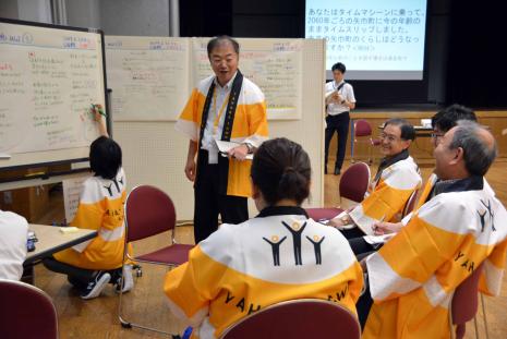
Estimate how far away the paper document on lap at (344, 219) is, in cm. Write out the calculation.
Endpoints: (334, 226), (350, 218)
True size ≈ 10.1 cm
Size in pixels = sqrt((350 - 334)^2 + (226 - 218)^2) = 18 px
Focal length ≈ 480 px
Distance = focal length * true size / size in pixels = 480 * 10.1 / 18 = 269.3 cm
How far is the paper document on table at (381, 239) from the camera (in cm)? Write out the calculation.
Endpoints: (363, 236), (395, 234)
True size ≈ 14.9 cm
Size in pixels = sqrt((395 - 363)^2 + (236 - 234)^2) = 32 px
Distance = focal length * true size / size in pixels = 480 * 14.9 / 32 = 223.5 cm
